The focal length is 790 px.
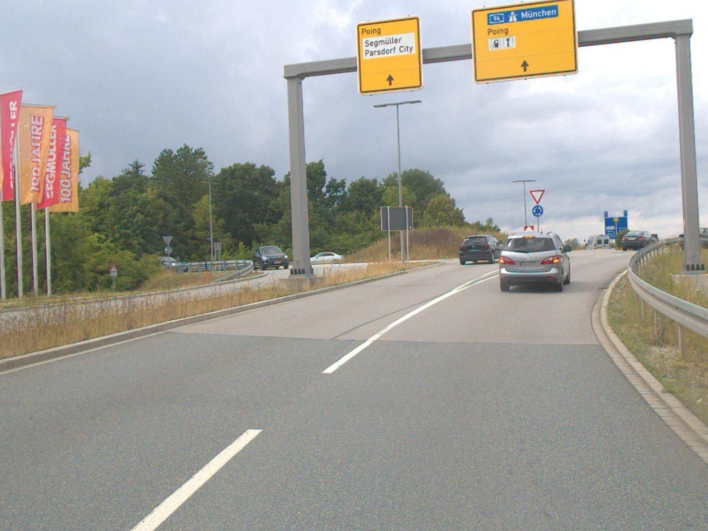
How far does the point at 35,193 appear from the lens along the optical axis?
110 feet

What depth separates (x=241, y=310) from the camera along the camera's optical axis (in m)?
17.1

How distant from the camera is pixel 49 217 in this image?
3791 centimetres

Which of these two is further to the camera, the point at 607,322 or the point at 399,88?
the point at 399,88

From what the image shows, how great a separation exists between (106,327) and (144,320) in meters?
1.04

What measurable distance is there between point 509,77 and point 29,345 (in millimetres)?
15698

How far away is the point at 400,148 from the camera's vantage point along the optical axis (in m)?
40.6

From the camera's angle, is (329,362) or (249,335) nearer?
(329,362)

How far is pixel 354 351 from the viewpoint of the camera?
1150cm

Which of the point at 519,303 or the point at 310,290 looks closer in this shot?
the point at 519,303

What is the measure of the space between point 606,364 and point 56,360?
23.6ft

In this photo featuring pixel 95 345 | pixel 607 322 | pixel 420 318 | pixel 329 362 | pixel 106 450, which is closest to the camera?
pixel 106 450

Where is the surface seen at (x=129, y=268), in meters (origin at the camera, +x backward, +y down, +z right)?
(-59.52, 0.19, -16.69)

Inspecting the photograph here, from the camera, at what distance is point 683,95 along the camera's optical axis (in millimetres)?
21224

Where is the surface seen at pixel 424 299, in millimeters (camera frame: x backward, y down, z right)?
(-20354, 832, 1823)

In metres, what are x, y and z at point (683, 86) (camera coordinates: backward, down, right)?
(-21.23, -4.71, 9.13)

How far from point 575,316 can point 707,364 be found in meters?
5.83

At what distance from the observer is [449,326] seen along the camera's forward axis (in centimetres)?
1434

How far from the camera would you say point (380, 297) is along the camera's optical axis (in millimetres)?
21038

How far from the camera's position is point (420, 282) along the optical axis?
27.1 metres

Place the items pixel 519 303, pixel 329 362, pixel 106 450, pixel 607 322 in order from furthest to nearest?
pixel 519 303, pixel 607 322, pixel 329 362, pixel 106 450

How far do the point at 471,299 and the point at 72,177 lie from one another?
82.2 ft

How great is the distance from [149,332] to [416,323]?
4.84 meters
